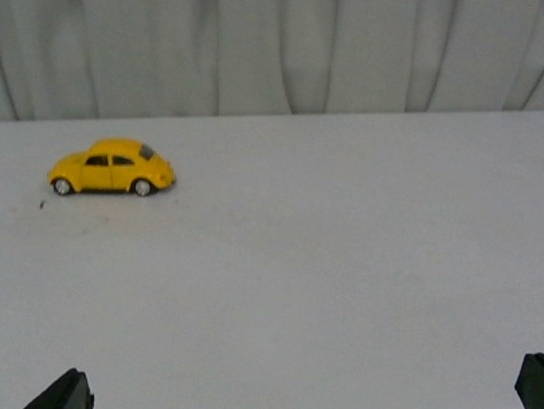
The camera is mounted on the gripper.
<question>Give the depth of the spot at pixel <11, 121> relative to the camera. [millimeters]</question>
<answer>Approximately 693mm.</answer>
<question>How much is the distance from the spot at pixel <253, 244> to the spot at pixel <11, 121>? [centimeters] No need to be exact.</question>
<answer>Approximately 42cm.</answer>
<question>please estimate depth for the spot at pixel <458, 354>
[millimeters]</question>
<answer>Approximately 361mm.</answer>
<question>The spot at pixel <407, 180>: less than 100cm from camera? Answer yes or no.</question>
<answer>Yes.</answer>
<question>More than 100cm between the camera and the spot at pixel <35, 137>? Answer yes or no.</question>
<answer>No.</answer>
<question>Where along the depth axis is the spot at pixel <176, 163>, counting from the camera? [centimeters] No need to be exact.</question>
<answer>Approximately 59cm.</answer>
